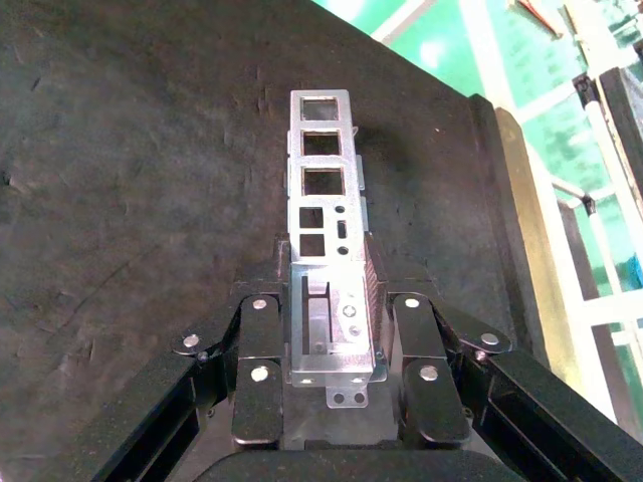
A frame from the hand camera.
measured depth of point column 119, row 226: 15 cm.
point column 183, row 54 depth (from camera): 19 cm.
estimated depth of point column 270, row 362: 10 cm.
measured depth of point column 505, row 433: 10 cm.
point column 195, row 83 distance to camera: 19 cm.
